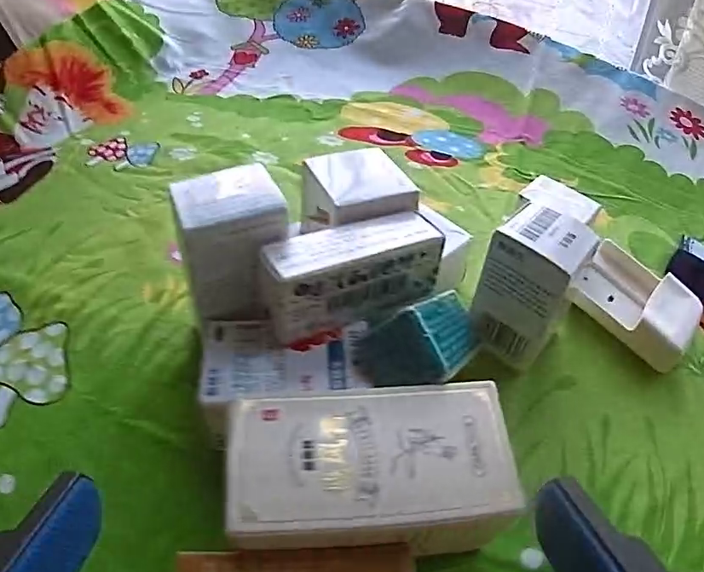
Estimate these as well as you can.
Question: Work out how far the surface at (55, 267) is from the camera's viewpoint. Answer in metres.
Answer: 0.278 metres.

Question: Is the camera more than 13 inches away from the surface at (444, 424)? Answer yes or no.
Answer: no

